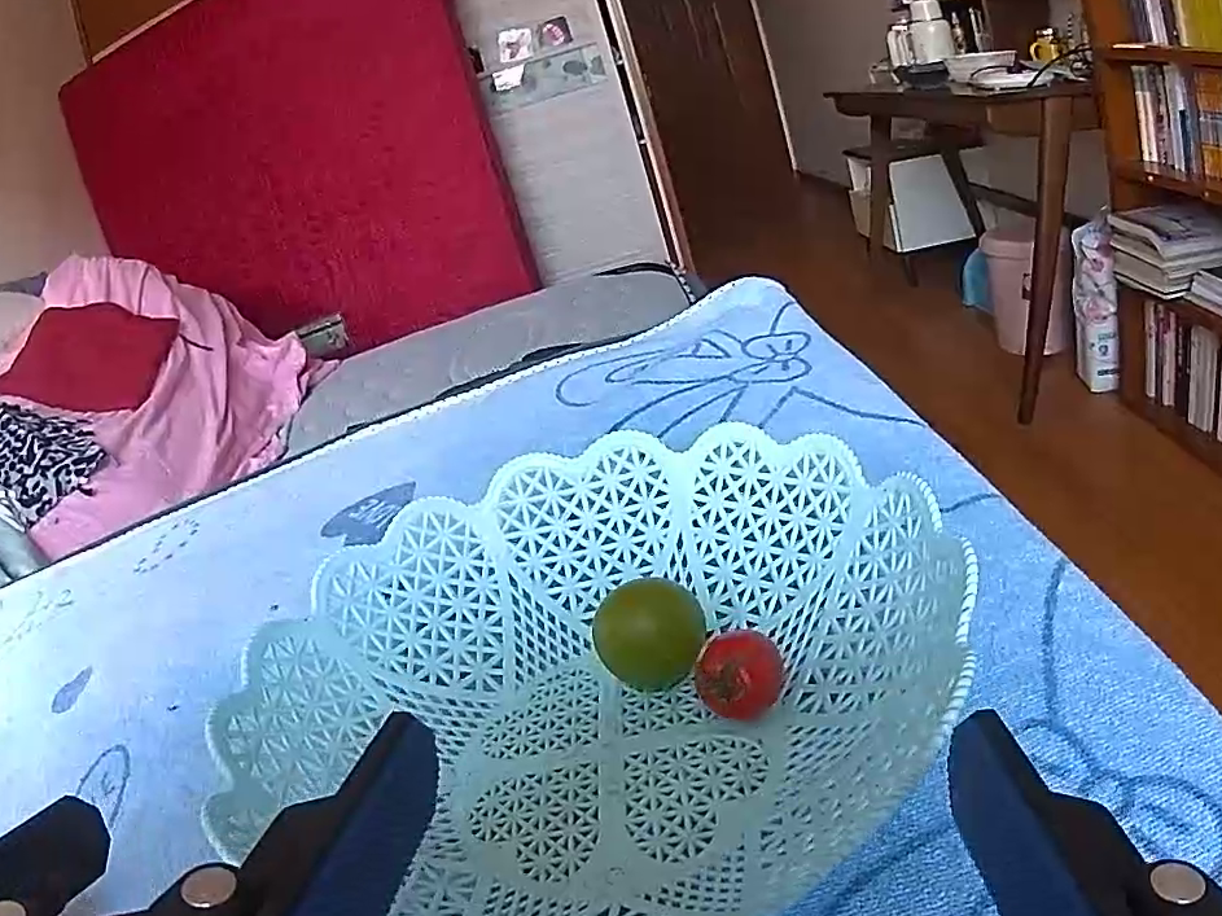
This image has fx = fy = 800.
(1) What's the red tomato @ (741,670)'s width?
Solution: around 26mm
(2) Quick check: how far is the green tomato @ (647,629) from the pale lattice basket @ (612,828)?
Solution: around 64mm
(3) Tell me the distance from the viewpoint to the red tomato @ (741,670).
Solution: around 224mm
